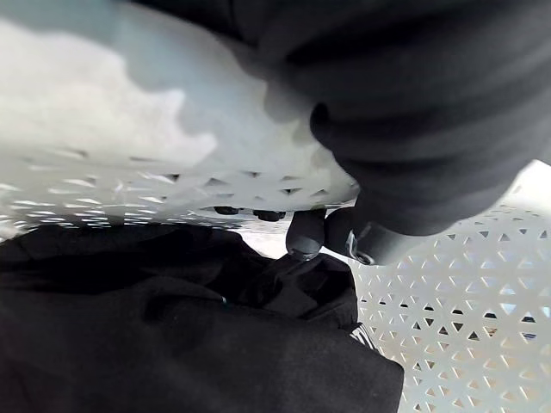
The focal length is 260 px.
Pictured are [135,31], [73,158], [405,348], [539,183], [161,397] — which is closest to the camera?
[135,31]

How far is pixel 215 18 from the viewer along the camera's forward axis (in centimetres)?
4.0

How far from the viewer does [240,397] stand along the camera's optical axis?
0.102m

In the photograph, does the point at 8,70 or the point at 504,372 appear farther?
the point at 504,372

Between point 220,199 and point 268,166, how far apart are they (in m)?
0.034

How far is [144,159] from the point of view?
2.61 inches

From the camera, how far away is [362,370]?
0.131 m

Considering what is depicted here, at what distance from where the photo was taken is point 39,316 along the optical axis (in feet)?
0.341

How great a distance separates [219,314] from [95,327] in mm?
47

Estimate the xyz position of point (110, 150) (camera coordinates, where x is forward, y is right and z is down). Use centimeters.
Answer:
(6.2, -4.1, -1.5)

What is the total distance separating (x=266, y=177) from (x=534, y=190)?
0.424 feet

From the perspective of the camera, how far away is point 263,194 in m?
0.098

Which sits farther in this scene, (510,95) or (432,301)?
(432,301)

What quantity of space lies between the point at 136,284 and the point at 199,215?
1.64 inches

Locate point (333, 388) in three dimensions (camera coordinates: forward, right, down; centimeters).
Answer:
(12.0, 2.4, 8.0)

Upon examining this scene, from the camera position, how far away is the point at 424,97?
4.5 cm

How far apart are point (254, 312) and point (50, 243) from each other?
111 mm

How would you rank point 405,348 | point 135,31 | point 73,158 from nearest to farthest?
point 135,31
point 73,158
point 405,348

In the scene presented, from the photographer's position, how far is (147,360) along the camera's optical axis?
0.098 m

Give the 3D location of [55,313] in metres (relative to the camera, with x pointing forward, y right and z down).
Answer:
(0.104, -0.091, 0.040)

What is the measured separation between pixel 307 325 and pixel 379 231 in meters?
0.061

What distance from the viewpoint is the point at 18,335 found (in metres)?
0.100

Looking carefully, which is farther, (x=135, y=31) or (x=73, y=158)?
(x=73, y=158)
